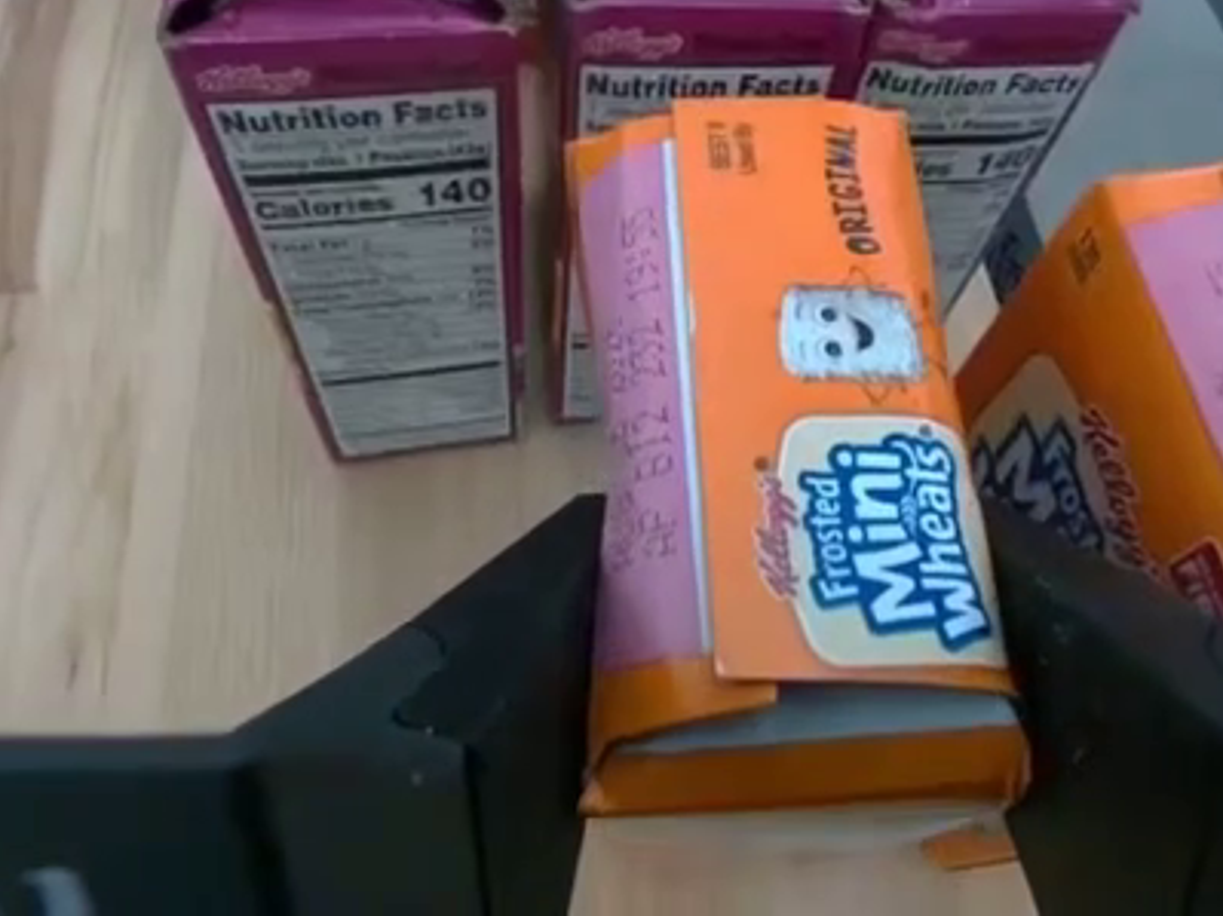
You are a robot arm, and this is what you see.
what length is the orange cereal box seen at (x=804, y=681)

7.0 centimeters.

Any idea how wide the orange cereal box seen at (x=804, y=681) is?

3.2 centimeters.

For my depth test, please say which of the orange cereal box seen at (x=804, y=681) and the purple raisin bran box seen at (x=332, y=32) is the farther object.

The purple raisin bran box.

